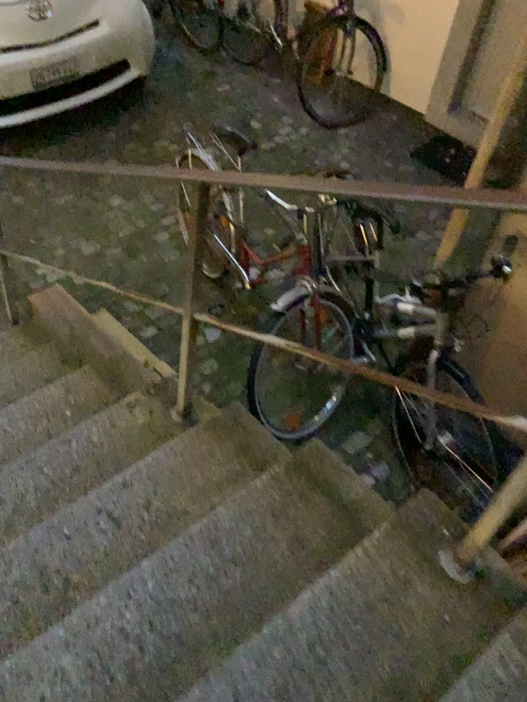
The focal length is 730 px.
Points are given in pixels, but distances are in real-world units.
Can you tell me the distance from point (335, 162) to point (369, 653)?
381 cm

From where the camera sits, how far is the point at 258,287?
12.2ft

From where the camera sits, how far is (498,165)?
2.52 meters

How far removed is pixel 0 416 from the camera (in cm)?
256

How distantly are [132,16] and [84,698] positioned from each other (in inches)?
165

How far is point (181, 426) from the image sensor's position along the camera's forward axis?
2.26 meters

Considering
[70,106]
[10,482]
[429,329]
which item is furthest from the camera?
[70,106]

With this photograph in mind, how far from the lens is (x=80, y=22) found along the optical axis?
4302mm

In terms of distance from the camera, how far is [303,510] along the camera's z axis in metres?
1.77

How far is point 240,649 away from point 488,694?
0.45 meters

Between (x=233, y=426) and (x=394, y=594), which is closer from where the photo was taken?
(x=394, y=594)

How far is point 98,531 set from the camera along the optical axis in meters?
1.87

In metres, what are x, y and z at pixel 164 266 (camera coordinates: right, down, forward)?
(-0.53, -0.45, 3.94)

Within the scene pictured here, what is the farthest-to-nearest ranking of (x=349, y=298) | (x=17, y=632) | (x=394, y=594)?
1. (x=349, y=298)
2. (x=17, y=632)
3. (x=394, y=594)

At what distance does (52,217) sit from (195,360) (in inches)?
57.1

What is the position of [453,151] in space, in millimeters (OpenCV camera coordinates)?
(1261, -1323, 4813)

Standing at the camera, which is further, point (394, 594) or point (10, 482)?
point (10, 482)

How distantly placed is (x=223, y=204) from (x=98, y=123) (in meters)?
1.49

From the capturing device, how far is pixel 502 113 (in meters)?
2.35

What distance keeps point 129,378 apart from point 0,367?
25.1 inches

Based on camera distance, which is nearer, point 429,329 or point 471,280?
point 471,280

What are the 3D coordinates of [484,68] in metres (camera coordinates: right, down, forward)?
(1.39, -1.77, 4.53)

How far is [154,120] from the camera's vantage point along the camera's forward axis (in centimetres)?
473
